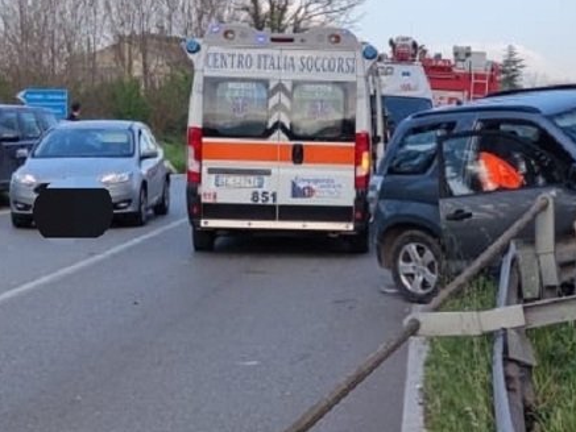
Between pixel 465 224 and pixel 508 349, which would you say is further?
pixel 465 224

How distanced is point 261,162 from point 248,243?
2.11m

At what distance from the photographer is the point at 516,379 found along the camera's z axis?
628 centimetres

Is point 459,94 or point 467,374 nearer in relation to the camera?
point 467,374

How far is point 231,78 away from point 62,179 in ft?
15.0

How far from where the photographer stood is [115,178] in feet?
65.4

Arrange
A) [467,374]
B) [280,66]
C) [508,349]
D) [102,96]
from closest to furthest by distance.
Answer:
[508,349]
[467,374]
[280,66]
[102,96]

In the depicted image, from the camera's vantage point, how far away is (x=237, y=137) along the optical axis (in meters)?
16.2

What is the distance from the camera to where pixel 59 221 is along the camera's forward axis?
19621 mm

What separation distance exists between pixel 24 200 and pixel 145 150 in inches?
100

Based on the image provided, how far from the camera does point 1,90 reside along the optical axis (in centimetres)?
4696

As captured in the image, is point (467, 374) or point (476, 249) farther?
point (476, 249)

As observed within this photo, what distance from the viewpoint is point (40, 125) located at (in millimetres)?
25830

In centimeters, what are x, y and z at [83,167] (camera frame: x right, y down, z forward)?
(-297, -70, 2024)

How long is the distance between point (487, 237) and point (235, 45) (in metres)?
5.75

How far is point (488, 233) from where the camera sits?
37.9 ft

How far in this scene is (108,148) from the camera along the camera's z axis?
827 inches

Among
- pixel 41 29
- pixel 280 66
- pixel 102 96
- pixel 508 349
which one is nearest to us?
pixel 508 349

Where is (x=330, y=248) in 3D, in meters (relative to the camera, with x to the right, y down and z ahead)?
(0.55, 0.41, 17.63)

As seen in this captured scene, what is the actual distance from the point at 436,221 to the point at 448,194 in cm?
36

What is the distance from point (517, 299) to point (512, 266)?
35 cm

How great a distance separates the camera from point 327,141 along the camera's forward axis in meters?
16.0

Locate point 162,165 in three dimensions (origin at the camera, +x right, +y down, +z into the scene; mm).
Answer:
(-2064, -839, 22869)
